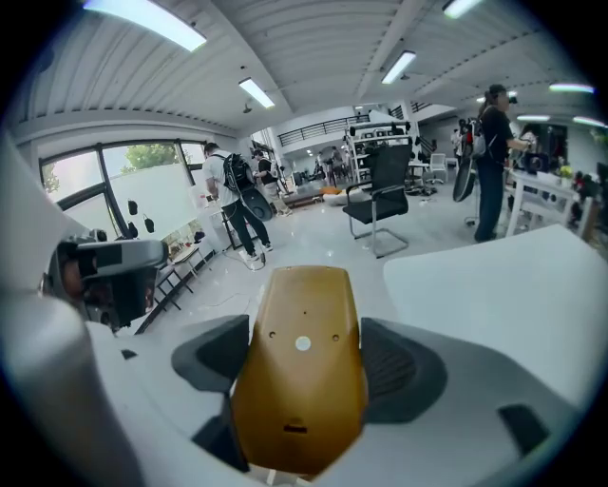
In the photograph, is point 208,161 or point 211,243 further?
point 211,243

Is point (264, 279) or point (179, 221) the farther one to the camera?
point (179, 221)

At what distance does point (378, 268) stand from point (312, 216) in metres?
2.055

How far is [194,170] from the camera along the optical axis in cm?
253.3

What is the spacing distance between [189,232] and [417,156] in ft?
18.864

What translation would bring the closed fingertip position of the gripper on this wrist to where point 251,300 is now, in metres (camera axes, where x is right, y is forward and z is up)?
(-0.517, 1.187, -0.469)

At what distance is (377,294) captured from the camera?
3.229 ft

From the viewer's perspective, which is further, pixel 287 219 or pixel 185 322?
pixel 287 219

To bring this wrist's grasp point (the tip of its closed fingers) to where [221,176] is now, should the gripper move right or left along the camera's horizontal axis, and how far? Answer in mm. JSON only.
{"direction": "left", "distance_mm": 960}

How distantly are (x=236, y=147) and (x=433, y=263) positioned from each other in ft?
16.811

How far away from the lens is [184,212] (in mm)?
2311

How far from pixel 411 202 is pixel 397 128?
2.343 metres

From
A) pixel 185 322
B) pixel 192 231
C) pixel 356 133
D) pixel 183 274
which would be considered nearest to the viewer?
pixel 185 322

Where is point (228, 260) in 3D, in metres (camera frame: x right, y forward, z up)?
(-1.283, 2.222, -0.233)

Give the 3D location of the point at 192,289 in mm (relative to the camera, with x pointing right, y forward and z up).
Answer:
(-1628, 1708, -626)

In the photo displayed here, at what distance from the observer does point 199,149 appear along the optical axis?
266.1 centimetres

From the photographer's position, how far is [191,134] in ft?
7.023

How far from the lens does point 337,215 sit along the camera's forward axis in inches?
104.68

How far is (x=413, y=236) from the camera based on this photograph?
1.447 m

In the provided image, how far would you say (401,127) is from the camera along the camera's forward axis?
2803 millimetres

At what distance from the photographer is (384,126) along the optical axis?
297.5cm

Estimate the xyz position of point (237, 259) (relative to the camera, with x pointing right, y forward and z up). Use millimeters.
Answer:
(-1092, 2161, -208)

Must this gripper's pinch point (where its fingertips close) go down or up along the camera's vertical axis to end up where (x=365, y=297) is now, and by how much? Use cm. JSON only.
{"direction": "down", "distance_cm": 33.0}

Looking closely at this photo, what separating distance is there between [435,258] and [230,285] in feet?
6.076

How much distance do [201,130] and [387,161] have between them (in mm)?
3838

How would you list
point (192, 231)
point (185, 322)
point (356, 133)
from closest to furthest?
point (185, 322) → point (192, 231) → point (356, 133)

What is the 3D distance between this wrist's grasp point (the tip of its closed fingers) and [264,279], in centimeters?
153.4
